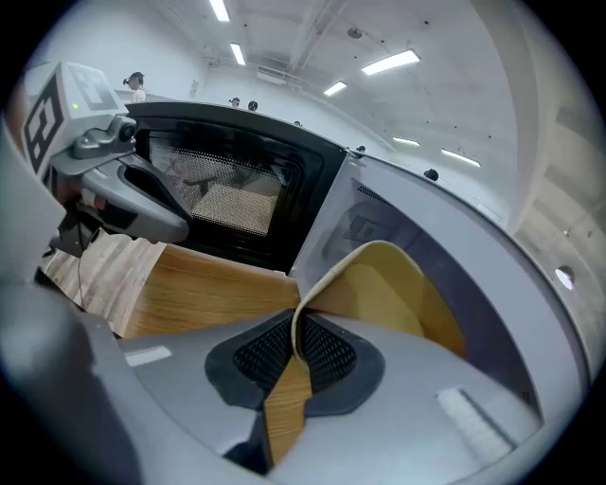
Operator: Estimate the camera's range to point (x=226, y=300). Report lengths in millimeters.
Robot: 206 mm
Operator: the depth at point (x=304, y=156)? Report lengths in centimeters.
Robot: 15.9 cm
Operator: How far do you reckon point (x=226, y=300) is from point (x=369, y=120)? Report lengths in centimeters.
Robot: 622.8 cm
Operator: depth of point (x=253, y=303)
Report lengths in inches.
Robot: 8.7 in
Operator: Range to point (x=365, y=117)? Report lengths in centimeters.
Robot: 387.1 cm
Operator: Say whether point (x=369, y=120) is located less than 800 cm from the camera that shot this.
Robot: yep
